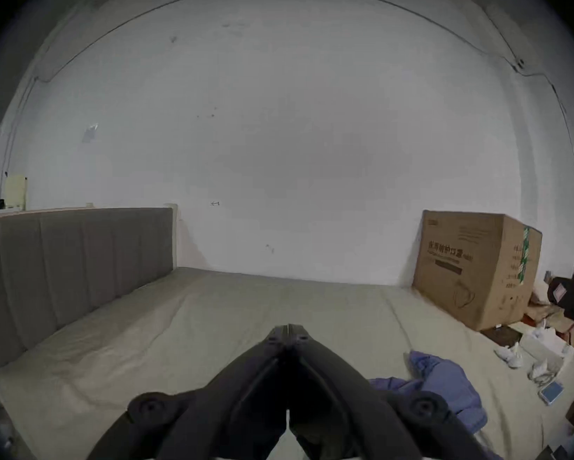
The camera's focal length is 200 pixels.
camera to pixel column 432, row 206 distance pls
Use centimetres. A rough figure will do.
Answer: 106
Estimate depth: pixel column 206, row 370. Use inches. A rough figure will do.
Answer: 14
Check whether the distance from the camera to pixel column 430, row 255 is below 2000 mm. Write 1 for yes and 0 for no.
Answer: 1
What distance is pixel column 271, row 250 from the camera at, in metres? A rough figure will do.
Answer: 1.10
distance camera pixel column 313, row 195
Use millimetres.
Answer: 1074
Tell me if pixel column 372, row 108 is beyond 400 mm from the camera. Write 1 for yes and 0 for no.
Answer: 1
